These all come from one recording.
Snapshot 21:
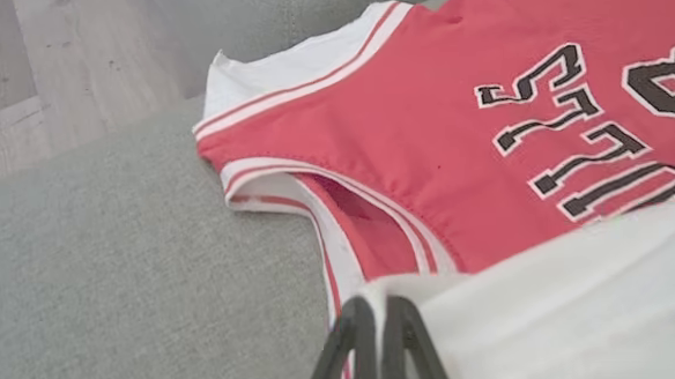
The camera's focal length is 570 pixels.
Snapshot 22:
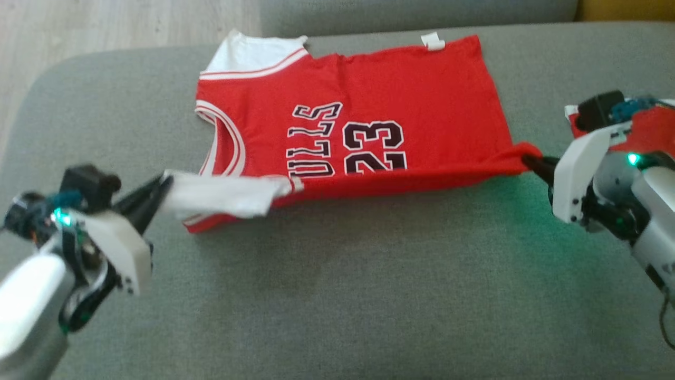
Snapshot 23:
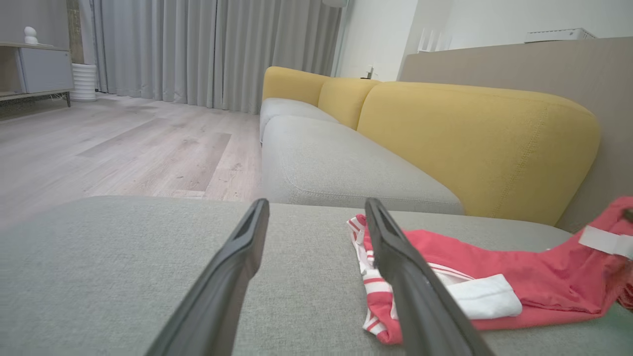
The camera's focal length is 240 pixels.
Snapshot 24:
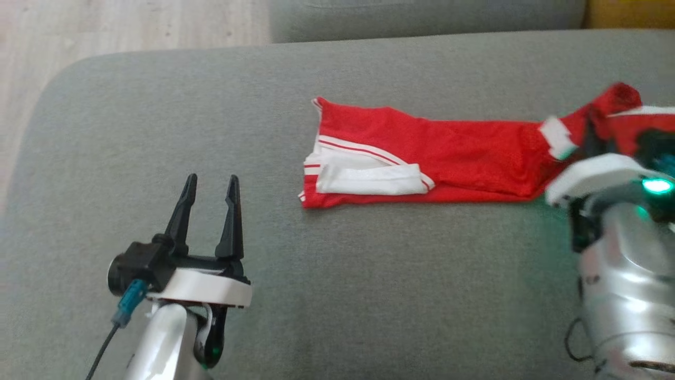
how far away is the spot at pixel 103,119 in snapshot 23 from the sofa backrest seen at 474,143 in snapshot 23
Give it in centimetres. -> Approximately 254.0cm.
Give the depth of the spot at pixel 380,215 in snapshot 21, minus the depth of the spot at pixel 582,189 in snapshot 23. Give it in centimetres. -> -44.1cm.
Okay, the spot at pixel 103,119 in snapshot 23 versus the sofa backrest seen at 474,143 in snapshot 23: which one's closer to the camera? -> The sofa backrest seen at 474,143 in snapshot 23.
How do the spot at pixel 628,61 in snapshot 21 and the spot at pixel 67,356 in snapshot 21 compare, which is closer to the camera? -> The spot at pixel 67,356 in snapshot 21.
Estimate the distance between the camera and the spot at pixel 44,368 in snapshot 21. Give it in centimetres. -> Approximately 24.5cm.
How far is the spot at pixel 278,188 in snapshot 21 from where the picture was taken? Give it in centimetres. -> Approximately 27.5cm.
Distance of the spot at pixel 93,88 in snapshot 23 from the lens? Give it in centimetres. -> Approximately 235.5cm.
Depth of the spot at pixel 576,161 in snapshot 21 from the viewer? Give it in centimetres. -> Approximately 25.7cm.
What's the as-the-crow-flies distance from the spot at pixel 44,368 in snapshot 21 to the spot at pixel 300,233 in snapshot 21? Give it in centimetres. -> Approximately 12.6cm.
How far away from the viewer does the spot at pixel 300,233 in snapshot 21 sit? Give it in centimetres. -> Approximately 26.6cm.
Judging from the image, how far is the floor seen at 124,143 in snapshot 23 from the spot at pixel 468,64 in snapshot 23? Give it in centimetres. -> Approximately 205.4cm.
